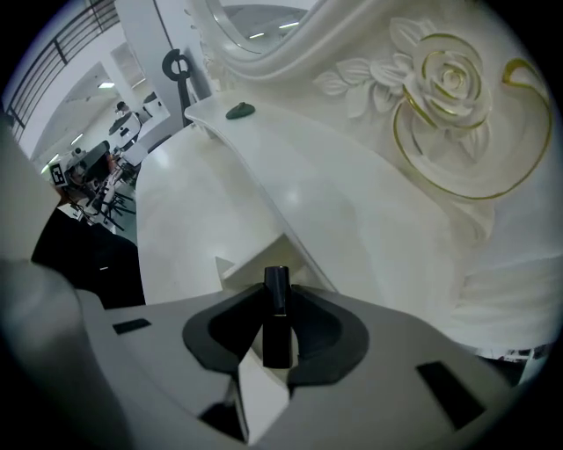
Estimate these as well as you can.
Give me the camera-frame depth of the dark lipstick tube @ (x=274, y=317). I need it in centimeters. 9.7 centimeters
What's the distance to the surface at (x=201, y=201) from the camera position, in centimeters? 25.1 centimeters
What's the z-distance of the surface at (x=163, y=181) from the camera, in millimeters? 308 millimeters
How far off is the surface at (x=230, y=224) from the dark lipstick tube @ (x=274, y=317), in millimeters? 165 millimeters
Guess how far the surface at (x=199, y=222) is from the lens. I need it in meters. 0.231 meters
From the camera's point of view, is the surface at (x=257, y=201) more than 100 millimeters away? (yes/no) Yes
